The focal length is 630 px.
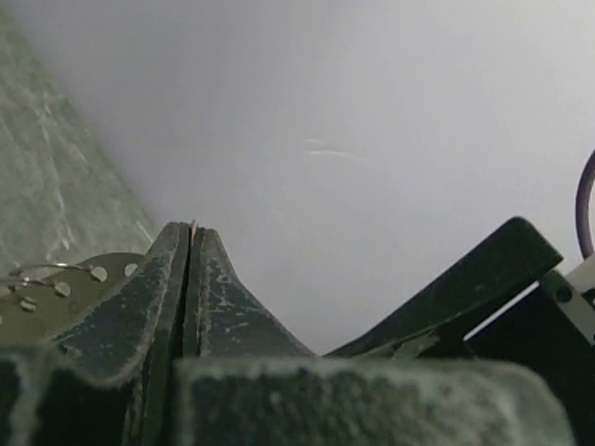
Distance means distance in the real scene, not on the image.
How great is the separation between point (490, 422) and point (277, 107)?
72.2 centimetres

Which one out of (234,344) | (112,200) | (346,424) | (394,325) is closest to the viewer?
(346,424)

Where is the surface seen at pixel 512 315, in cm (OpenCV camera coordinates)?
(8.2, 3.5, 25.9)

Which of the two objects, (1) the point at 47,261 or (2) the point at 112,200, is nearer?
(1) the point at 47,261

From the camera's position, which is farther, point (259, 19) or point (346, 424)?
point (259, 19)

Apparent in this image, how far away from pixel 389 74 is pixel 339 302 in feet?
0.90

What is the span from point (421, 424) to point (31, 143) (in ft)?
1.99

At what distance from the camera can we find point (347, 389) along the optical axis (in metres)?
0.04

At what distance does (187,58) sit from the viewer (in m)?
0.74

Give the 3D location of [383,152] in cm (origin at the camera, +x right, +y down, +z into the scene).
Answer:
(9.7, -8.2, 73.7)

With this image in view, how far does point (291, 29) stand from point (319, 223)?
0.757 ft

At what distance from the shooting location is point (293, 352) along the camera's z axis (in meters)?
0.08

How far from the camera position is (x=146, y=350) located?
77 mm

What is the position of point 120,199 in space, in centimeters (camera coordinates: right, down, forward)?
(-19.6, -2.6, 67.9)

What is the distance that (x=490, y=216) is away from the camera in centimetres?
73.6

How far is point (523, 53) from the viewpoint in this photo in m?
0.70

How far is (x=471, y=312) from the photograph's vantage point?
240mm

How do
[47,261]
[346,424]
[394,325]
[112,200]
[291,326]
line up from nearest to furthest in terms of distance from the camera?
[346,424] → [394,325] → [47,261] → [112,200] → [291,326]

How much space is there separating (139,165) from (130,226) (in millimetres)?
137

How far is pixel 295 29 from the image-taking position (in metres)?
0.72

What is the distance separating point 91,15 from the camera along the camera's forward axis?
0.75m

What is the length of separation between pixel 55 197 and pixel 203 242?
47.2 cm

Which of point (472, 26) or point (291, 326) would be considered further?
point (291, 326)
